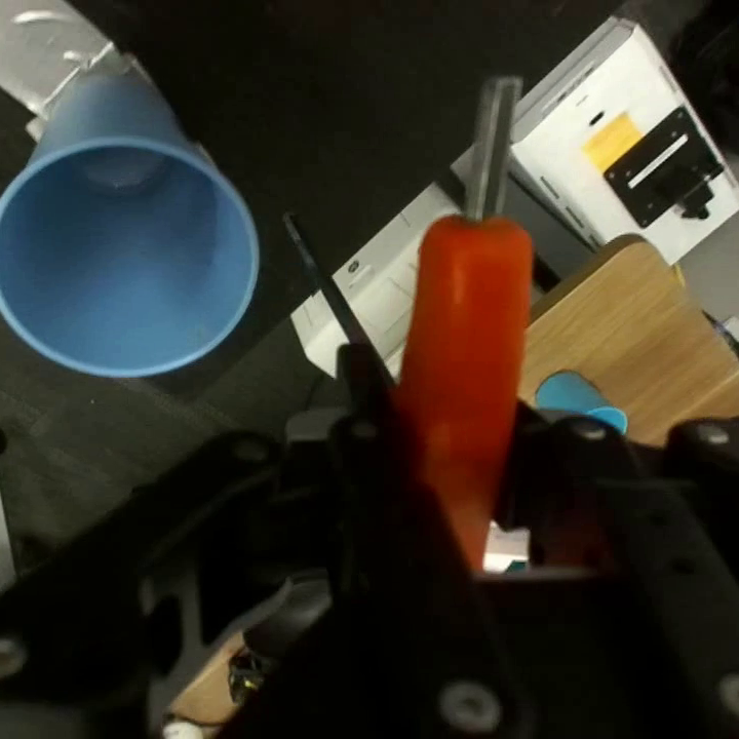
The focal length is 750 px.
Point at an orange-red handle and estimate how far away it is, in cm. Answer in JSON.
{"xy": [464, 319], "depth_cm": 13.3}
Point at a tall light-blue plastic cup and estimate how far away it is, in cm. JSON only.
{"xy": [120, 257], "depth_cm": 33.1}
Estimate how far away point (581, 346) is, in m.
0.840
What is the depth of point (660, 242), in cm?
115.6
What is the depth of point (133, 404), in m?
1.652
